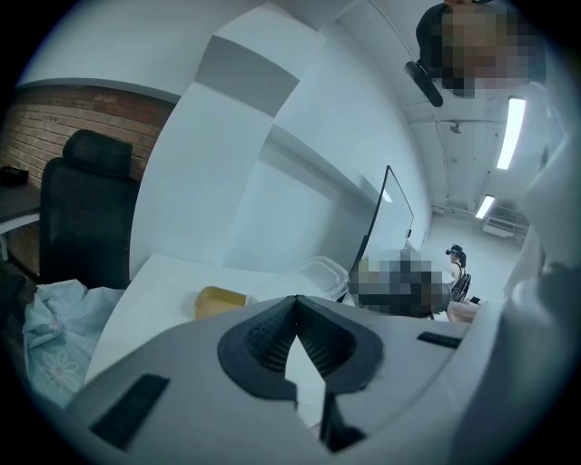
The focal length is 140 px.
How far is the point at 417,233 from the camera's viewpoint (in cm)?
231.8

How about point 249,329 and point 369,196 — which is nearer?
point 249,329

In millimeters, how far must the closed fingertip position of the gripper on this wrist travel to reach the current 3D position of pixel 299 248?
883

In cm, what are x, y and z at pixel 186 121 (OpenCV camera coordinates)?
(-39.7, -41.4, 35.6)

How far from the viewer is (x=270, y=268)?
2.966ft

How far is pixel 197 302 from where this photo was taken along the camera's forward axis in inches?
10.44

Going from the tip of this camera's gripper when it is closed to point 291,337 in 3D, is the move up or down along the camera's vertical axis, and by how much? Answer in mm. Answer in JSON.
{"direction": "down", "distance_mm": 33}

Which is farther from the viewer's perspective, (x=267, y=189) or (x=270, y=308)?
(x=267, y=189)

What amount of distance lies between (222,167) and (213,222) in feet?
0.732

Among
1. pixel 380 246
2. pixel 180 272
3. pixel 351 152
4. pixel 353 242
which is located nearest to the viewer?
pixel 180 272

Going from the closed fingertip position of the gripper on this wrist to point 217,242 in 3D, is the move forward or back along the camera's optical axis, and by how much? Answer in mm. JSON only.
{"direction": "forward", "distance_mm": 422}

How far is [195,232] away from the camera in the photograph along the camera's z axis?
47.9 centimetres

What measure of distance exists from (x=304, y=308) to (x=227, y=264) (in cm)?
77.7

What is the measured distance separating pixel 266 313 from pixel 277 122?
74.4 cm

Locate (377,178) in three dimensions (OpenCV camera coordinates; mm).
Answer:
(764, -471, 1074)

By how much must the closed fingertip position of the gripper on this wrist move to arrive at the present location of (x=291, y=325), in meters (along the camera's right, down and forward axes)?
(-0.008, 0.021, -0.015)

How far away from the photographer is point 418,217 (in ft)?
7.401

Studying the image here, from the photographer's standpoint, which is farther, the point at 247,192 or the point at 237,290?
the point at 247,192

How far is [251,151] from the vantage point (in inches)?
20.14

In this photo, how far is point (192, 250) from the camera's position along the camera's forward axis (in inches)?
19.11

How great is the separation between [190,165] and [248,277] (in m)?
0.513

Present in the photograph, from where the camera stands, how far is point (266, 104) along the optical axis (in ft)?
1.506

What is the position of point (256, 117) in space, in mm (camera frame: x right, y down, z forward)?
(-153, -486, 480)

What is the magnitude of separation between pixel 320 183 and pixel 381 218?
1.753 ft

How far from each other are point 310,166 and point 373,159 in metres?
0.610

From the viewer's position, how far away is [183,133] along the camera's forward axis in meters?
0.366

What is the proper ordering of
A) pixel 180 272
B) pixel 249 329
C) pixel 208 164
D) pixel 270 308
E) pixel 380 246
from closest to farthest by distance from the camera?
pixel 249 329, pixel 270 308, pixel 180 272, pixel 208 164, pixel 380 246
